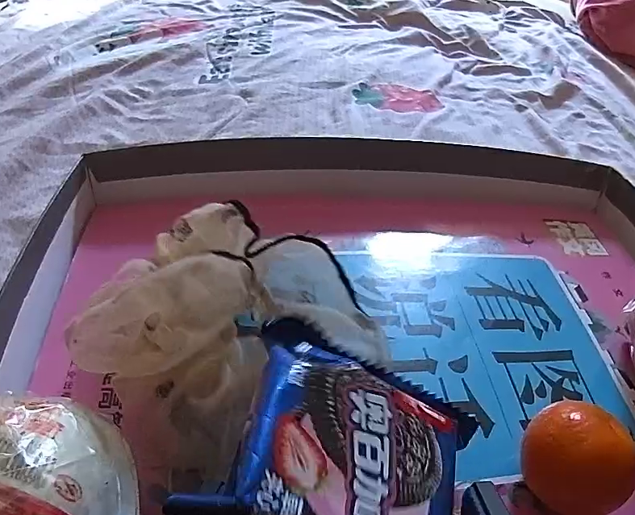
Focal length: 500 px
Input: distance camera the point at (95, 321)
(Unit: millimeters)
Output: Looks like 131 millimeters.
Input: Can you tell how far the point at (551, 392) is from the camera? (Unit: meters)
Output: Roughly 0.163 meters.
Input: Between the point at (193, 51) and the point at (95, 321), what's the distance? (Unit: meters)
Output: approx 0.357 meters
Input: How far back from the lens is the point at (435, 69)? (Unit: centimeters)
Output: Estimated at 44.6 centimeters.
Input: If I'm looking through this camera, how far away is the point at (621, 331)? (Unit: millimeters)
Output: 193 millimeters.
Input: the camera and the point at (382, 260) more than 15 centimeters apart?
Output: Yes
